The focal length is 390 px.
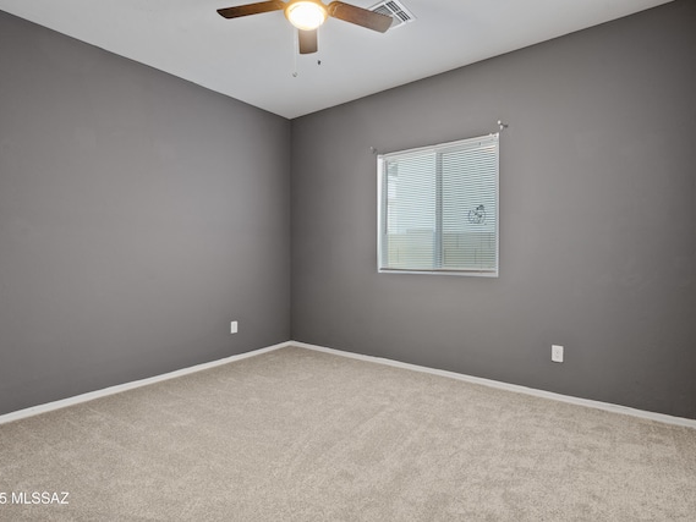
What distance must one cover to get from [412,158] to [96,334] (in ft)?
10.1

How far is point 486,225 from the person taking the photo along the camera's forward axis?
130 inches

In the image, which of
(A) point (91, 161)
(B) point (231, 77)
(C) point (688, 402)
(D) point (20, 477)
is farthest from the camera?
(B) point (231, 77)

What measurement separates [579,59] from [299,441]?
10.5ft

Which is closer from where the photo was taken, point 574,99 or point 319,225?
point 574,99

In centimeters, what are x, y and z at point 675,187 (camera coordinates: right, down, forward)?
(208, -47, 245)

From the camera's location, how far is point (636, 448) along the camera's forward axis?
2139mm

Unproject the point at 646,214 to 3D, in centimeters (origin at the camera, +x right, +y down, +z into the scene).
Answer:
(197, -31, 255)

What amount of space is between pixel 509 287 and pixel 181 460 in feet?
8.39

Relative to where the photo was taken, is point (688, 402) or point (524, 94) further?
point (524, 94)

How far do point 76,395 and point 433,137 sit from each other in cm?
355

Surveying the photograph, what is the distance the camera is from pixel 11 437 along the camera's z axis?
7.60 ft

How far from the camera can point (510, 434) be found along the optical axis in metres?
2.31

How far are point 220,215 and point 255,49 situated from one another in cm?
159

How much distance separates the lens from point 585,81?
2.78 metres

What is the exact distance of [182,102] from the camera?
3.60 metres

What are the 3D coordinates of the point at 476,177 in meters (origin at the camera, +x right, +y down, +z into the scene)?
(1.11, -0.72, 3.35)

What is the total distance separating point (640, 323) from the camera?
8.46 ft

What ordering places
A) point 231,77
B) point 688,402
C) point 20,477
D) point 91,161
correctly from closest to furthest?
point 20,477 < point 688,402 < point 91,161 < point 231,77

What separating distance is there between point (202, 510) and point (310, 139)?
3731mm

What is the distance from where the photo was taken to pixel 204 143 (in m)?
3.77

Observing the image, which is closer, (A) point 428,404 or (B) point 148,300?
(A) point 428,404

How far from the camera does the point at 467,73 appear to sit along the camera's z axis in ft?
10.9
